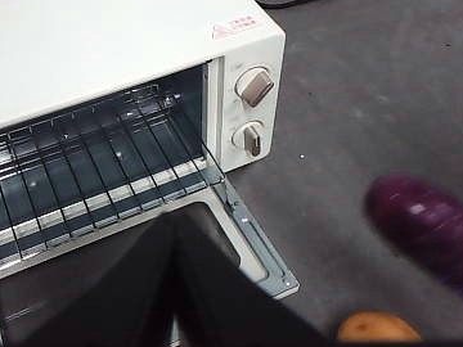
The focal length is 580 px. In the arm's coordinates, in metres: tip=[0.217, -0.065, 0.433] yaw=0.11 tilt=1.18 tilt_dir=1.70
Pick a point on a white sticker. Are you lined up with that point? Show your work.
White sticker: pixel (242, 23)
Going straight down, the gripper lands: below the picture
Offset right in the picture ≈ 0.053 m
Offset up in the picture ≈ 0.376 m
Picture right, in the arm's axes = (cos(yaw), sin(yaw)) = (cos(0.11), sin(0.11)) = (0.994, 0.110)
Picture up, in the arm's axes = (-sin(yaw), cos(yaw)) = (-0.110, 0.994)
Move = offset right × picture right + offset up × picture up = 0.053 × (0.994, 0.110) + 0.376 × (-0.110, 0.994) = (0.011, 0.380) m
Target = tip + move = (0.217, -0.065) + (0.011, 0.380) = (0.228, 0.315) m
Length of the move = √(0.011² + 0.380²) = 0.380 m
Lined up (within 0.02 m)? 0.380 ≥ 0.02, so no
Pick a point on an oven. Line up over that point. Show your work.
Oven: pixel (58, 106)
Going straight down, the gripper lands: below the picture
Offset right in the picture ≈ -0.103 m
Offset up in the picture ≈ 0.278 m
Picture right, in the arm's axes = (cos(yaw), sin(yaw)) = (cos(0.11), sin(0.11)) = (0.994, 0.110)
Picture up, in the arm's axes = (-sin(yaw), cos(yaw)) = (-0.110, 0.994)
Move = offset right × picture right + offset up × picture up = -0.103 × (0.994, 0.110) + 0.278 × (-0.110, 0.994) = (-0.133, 0.265) m
Target = tip + move = (0.217, -0.065) + (-0.133, 0.265) = (0.084, 0.200) m
Length of the move = √((-0.133)² + 0.265²) = 0.297 m
Already lined up (within 0.02 m)? 0.297 ≥ 0.02, so no
